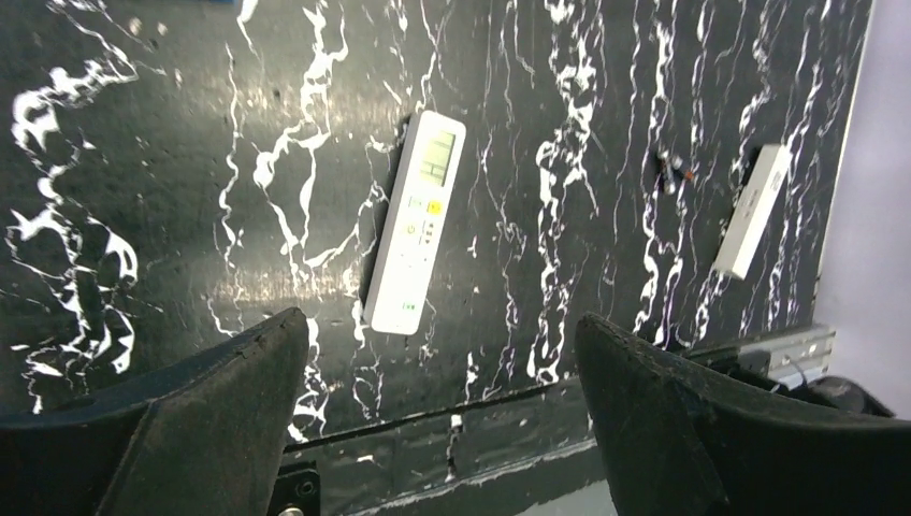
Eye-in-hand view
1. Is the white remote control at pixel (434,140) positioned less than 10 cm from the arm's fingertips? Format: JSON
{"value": false}
